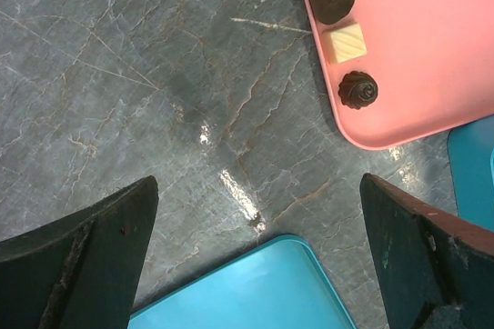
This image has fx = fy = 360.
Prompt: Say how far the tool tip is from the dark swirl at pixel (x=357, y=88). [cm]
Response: Roughly 14.5 cm.

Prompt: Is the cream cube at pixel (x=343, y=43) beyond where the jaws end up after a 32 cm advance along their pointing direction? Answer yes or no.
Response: No.

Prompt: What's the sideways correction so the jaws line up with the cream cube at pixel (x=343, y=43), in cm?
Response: 6.0 cm to the right.

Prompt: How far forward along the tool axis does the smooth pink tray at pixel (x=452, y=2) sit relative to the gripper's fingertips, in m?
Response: Roughly 0.173 m.

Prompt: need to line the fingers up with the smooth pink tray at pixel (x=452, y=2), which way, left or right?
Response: Right.

